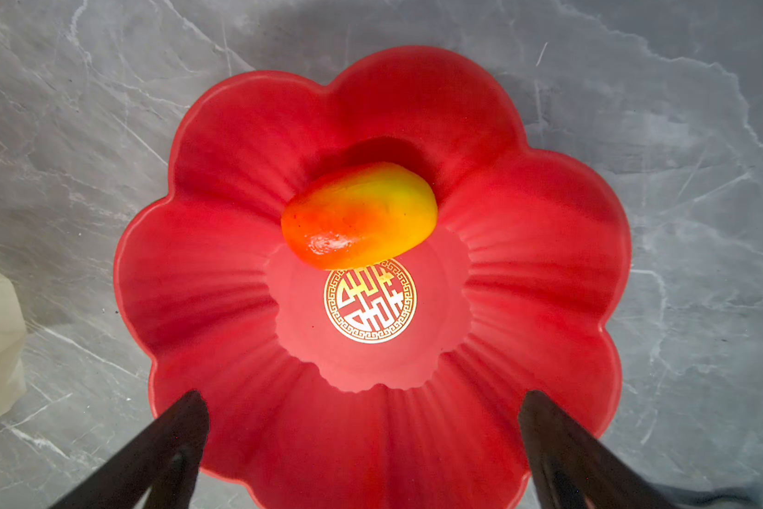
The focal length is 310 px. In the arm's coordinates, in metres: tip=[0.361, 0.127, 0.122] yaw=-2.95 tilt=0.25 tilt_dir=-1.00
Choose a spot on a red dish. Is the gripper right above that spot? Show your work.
Red dish: pixel (364, 396)
Going straight down, the gripper lands at: (380, 273)
Gap right in the picture: about -0.010 m
Gap up in the picture: about -0.084 m
Picture right, in the arm's axes = (cos(yaw), sin(yaw)) = (cos(-2.95), sin(-2.95)) = (-0.982, -0.190)
Picture up, in the arm's axes = (-sin(yaw), cos(yaw)) = (0.190, -0.982)
Move = gap right * picture right + gap up * picture up = -0.010 * (-0.982, -0.190) + (-0.084) * (0.190, -0.982) = (-0.006, 0.084) m
Target = tip + move = (0.361, 0.127) + (-0.006, 0.084) = (0.355, 0.211) m
Distance to move = sqrt((-0.006)^2 + 0.084^2) = 0.084 m
Lined up (within 0.02 m)? 0.084 >= 0.02, so no
